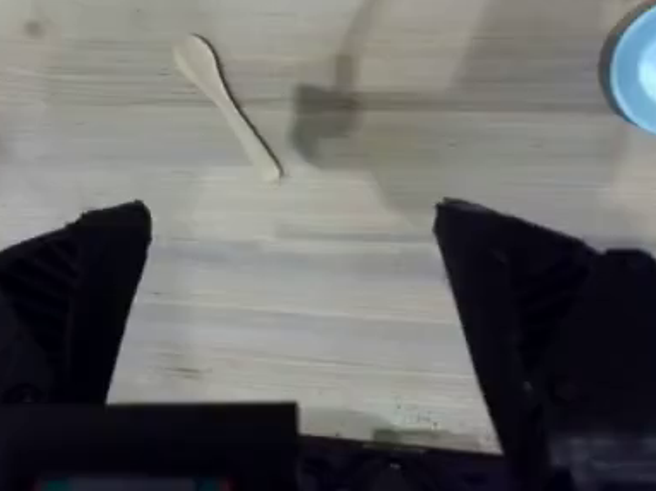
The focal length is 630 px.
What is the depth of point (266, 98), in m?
0.409
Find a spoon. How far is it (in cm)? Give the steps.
Position in the image: (196, 55)
Opposite edges: (182, 41), (280, 171)
Size in the image = √((280 - 182)² + (171 - 41)²) = 163 px
Actual size ≈ 10.6 cm
Distance from the camera = focal length · actual size / size in the image = 630 · 10.6 / 163 = 41.0 cm
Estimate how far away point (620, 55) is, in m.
0.359
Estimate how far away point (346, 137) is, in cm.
40.7
